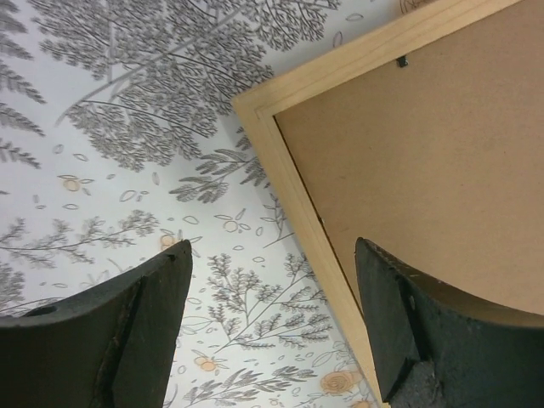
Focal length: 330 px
**Question:** depth of the spot at (126, 19)
Answer in a sentence.
**Answer:** The spot at (126, 19) sits about 155 mm away.

**Question:** Under 66 mm from the camera, the spot at (84, 70)? Reply YES or NO.
**Answer:** NO

**Question:** How much is the distance from the spot at (376, 329) to the spot at (332, 342)? Answer in a sentence.
**Answer:** The distance is about 142 mm.

